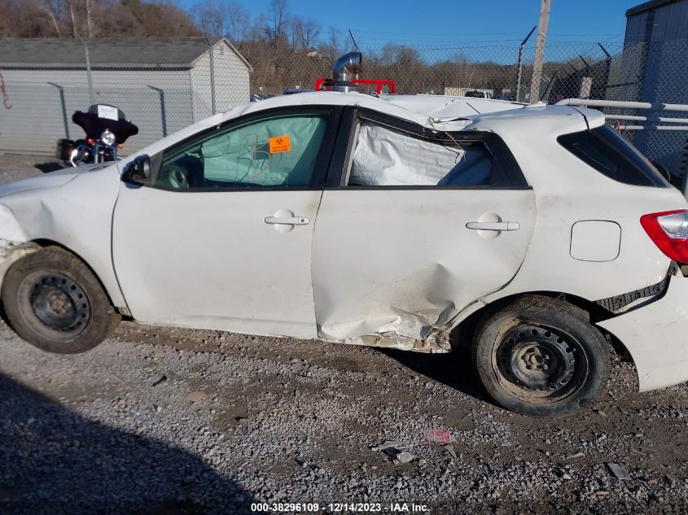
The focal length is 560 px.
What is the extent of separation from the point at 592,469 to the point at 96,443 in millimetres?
2644

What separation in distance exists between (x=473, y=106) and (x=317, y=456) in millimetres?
2561

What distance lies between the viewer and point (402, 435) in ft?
10.5

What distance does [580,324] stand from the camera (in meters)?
3.14

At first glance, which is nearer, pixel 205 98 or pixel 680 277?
pixel 680 277

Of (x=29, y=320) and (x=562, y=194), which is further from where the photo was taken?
(x=29, y=320)

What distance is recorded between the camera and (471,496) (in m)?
2.72

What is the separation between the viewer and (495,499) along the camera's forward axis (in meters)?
2.71

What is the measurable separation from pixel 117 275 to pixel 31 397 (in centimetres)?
89

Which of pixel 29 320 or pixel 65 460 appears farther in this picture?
pixel 29 320

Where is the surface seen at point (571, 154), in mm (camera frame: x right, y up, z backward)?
(1290, 580, -3141)

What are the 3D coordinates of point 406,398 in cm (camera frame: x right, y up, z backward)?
(41, -91, -359)

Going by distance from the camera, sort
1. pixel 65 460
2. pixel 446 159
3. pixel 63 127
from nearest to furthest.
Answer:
pixel 65 460 < pixel 446 159 < pixel 63 127

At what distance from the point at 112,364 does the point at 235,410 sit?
106 centimetres

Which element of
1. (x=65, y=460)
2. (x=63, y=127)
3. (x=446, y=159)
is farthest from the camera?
(x=63, y=127)

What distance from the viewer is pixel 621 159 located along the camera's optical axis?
3.17m

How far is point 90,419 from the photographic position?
3.19m

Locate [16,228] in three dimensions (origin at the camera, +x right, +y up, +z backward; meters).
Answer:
(-2.20, 0.20, -3.74)

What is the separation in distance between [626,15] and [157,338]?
16.7 m

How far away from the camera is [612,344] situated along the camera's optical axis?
10.8ft

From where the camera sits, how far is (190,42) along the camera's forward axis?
57.5 feet

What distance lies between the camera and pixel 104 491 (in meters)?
2.62

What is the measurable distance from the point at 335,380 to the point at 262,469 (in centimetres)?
102
